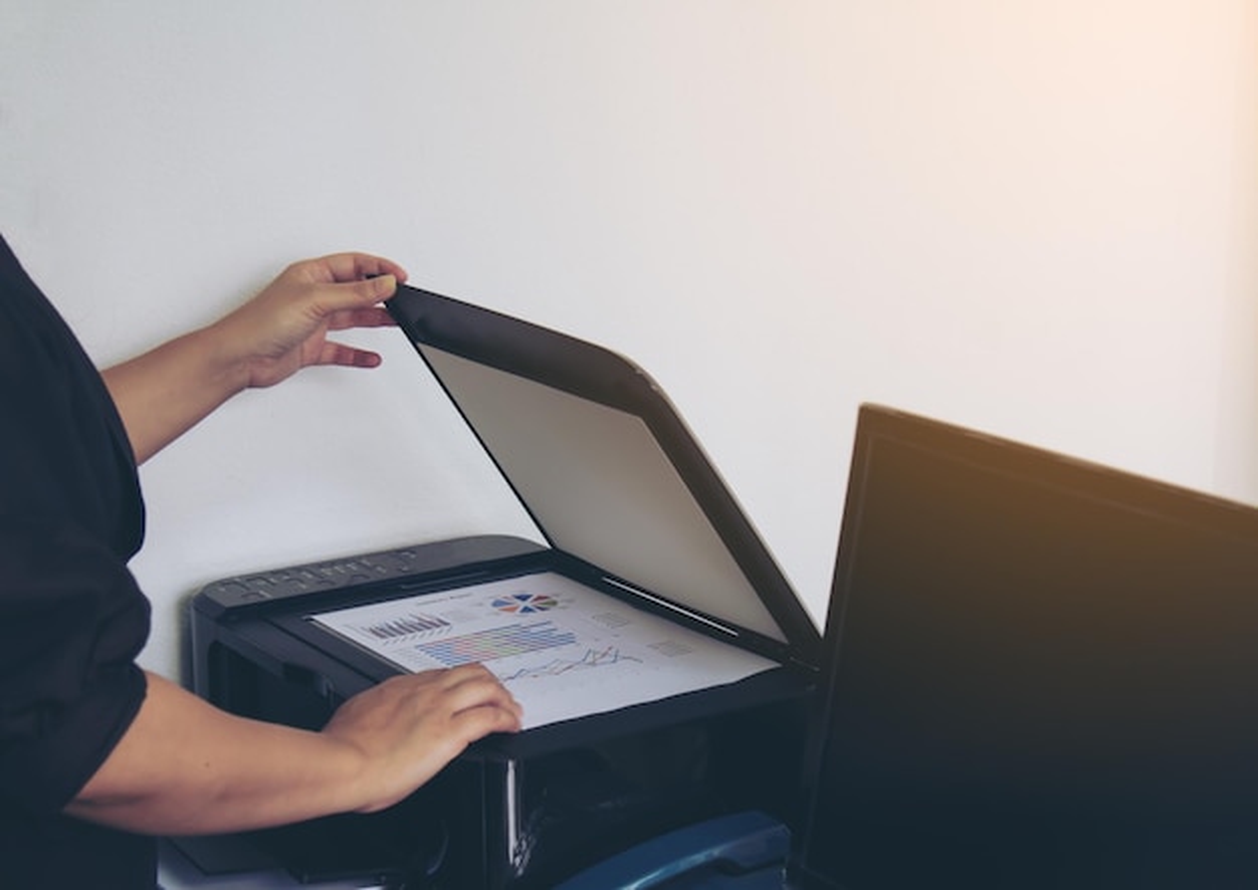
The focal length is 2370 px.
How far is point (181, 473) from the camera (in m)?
1.825
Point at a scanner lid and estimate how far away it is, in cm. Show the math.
Position in the image: (607, 467)
Endpoints: (402, 286), (816, 659)
Apparent size = √((816 - 402)² + (659 - 286)²) = 557 px
True size ≈ 40.5 cm
Distance from the camera = focal length · true size / apparent size = 2370 · 40.5 / 557 = 172.3 cm
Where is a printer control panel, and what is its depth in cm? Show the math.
Position in the image: (362, 571)
Endpoints: (197, 595), (539, 547)
Apparent size = √((539 - 197)² + (595 - 547)²) = 345 px
True size ≈ 27.0 cm
Distance from the camera = focal length · true size / apparent size = 2370 · 27.0 / 345 = 185.5 cm
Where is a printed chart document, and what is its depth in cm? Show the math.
Position in the image: (547, 645)
Endpoints: (310, 617), (776, 665)
Apparent size = √((776 - 310)² + (665 - 617)²) = 468 px
True size ≈ 34.2 cm
Distance from the camera = focal length · true size / apparent size = 2370 · 34.2 / 468 = 173.2 cm
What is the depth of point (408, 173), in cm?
188.4
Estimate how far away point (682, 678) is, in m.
1.673
